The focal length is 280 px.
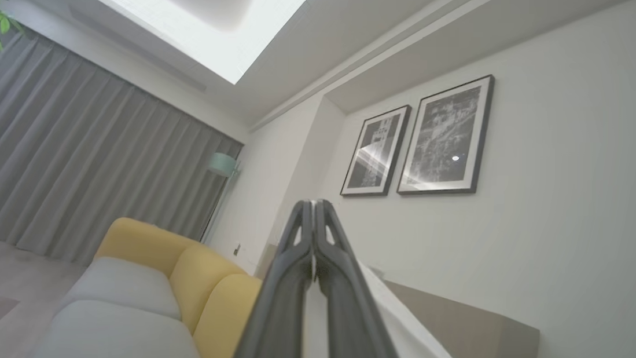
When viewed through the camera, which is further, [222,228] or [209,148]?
[209,148]

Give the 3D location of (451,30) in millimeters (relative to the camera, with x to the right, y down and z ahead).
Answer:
(712, -789, 1512)

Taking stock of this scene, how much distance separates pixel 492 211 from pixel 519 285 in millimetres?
300

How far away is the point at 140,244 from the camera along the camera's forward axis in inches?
95.92

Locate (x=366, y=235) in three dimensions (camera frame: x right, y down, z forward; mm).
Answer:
(274, 323, 1618)

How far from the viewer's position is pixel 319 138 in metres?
2.299

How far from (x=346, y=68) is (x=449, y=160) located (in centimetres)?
118.7

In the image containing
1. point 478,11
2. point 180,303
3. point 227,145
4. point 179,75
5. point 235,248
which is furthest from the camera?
point 227,145

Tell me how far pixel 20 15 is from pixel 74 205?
206.8 cm

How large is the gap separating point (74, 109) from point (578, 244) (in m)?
4.171

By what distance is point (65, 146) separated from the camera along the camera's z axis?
2874 millimetres

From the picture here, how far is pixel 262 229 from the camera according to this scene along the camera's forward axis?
2.133 metres

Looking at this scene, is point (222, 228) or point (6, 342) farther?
point (222, 228)

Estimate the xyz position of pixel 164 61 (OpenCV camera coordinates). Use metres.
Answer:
(-1.793, -1.368, 3.232)

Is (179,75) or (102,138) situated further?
(179,75)

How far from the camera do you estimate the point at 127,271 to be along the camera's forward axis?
194.8cm

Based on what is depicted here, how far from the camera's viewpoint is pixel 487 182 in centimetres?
120.7

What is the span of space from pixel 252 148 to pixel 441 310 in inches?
120.08

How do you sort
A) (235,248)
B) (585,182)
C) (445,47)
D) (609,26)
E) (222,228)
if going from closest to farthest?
(585,182) < (609,26) < (445,47) < (235,248) < (222,228)

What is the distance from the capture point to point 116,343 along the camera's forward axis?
903 mm

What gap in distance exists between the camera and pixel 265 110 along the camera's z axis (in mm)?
3521

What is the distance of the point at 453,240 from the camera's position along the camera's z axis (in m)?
1.202

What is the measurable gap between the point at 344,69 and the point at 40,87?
3.172 m
